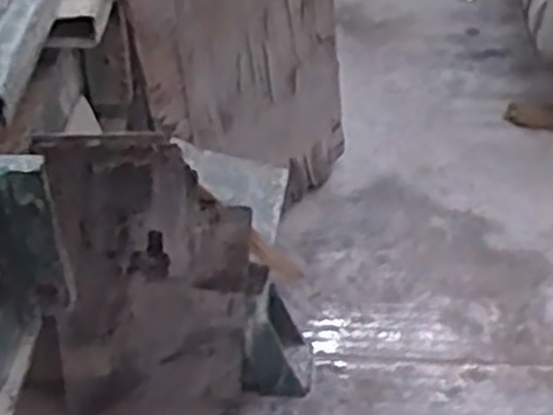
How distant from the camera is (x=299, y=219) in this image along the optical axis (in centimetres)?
188.2

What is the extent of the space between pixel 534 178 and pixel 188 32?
92.4 centimetres

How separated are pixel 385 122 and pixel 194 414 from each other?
96.9 centimetres

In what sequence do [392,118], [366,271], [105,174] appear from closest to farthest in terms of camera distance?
[105,174] < [366,271] < [392,118]

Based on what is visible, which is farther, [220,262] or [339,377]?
[339,377]

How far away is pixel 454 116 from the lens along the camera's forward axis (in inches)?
84.84

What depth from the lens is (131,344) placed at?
1370mm

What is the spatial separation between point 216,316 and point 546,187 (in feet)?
3.236

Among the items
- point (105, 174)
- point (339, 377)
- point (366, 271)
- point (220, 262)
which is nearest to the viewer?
point (105, 174)

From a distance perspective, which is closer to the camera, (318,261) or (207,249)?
(207,249)

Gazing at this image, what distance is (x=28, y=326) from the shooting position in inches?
40.11

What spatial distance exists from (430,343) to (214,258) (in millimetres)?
602

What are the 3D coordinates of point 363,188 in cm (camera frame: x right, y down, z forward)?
(19.7, -4.3, 194.6)

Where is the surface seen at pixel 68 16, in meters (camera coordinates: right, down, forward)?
(-0.292, -0.268, 1.203)

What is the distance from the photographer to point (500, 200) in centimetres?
193.8

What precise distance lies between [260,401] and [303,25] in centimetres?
76.0

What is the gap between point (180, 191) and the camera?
117.9 cm

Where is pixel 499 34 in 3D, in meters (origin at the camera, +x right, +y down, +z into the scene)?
(0.626, -0.485, 2.404)

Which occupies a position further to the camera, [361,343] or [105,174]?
[361,343]

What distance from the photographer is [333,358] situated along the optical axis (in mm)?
1616

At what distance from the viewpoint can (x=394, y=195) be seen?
6.124 feet

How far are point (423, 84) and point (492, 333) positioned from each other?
0.814 metres

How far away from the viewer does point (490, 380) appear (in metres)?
1.587
